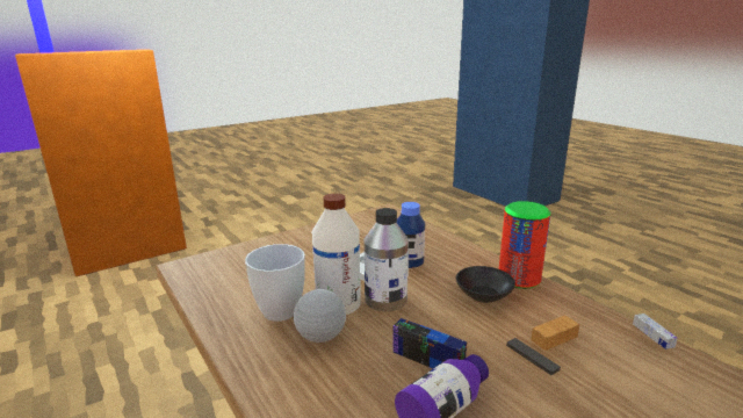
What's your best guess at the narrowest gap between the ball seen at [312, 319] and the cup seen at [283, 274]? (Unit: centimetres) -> 2 cm
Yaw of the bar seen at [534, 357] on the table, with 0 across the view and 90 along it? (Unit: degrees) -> 56°
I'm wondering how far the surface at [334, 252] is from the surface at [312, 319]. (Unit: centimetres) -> 10 cm
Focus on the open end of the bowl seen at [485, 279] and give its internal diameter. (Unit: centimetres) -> 8 cm
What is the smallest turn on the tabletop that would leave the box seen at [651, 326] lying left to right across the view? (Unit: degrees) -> 76°
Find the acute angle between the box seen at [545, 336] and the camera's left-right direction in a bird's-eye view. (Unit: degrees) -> 28°
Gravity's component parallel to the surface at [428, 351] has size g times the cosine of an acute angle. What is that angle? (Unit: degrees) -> 0°
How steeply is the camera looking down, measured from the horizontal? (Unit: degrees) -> 21°
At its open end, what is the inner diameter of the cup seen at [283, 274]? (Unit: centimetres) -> 8 cm
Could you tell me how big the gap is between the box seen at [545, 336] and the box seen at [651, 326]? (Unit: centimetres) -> 9 cm
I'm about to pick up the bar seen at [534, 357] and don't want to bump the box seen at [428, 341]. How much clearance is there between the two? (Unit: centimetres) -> 7 cm
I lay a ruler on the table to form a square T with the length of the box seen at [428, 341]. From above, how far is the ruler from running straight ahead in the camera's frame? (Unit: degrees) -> 33°
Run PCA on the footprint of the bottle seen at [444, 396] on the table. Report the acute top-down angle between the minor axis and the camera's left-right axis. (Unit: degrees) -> 49°
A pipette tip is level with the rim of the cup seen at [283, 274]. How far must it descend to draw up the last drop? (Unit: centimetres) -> 8 cm
